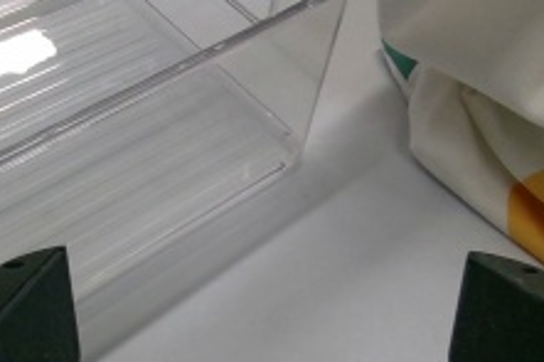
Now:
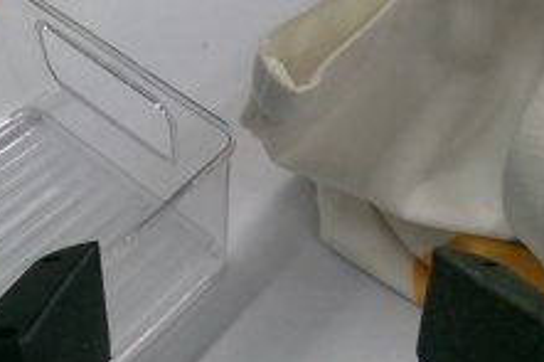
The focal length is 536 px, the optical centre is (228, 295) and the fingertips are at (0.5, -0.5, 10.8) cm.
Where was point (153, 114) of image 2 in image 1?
out of view
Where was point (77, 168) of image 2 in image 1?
[147, 36]
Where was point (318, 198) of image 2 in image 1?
[411, 104]
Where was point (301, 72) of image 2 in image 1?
out of view
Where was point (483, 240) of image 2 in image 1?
out of view
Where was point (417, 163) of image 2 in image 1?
out of view
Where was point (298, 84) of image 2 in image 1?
out of view
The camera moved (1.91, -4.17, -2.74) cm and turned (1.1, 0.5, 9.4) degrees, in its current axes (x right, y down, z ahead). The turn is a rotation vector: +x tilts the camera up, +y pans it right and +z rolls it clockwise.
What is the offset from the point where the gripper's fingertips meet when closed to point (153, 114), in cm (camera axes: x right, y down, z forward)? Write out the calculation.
Match in image 1: out of view, so can't triangulate
Depth ≈ 29.4 cm
Right of the camera = (x - centre x) · depth / focal length = (153 - 228) · 29.4 / 536 = -4.1 cm
Down from the camera = (y - centre y) · depth / focal length = (114 - 295) · 29.4 / 536 = -9.9 cm
From the fingertips = (right, down, depth) - fingertips = (-4.1, -9.9, 29.4) - (0.5, -0.5, 10.8) = (-4.6, -9.4, 18.6) cm
Would closing now pinch that exact spot? no
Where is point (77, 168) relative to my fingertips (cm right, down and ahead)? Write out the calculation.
Match in image 1: (147, 36)
Lens distortion: small
With the camera's turn undone = (147, 36) rotated by (-1.1, -0.5, -9.4) degrees = (103, 65)
Parallax in y = 65 - 168 = -103 px
Pixels from centre = 65 - 295 = -230 px
Depth = (focal length · move down - pixels from centre · move ahead) / parallax = (536 · (-4.17) - (-230) · (-2.74)) / (-103) = (-2235.12 - 630.2) / (-103) = -2865.32 / (-103) = 27.8 cm
Right of the camera = (x - centre x) · depth / focal length = (77 - 228) · 27.8 / 536 = -7.8 cm
Down from the camera = (y - centre y) · depth / focal length = (168 - 295) · 27.8 / 536 = -6.6 cm
From the fingertips = (right, down, depth) - fingertips = (-7.8, -6.6, 27.8) - (0.5, -0.5, 10.8) = (-8.3, -6.1, 17.0) cm
Would closing now pinch that exact spot? no
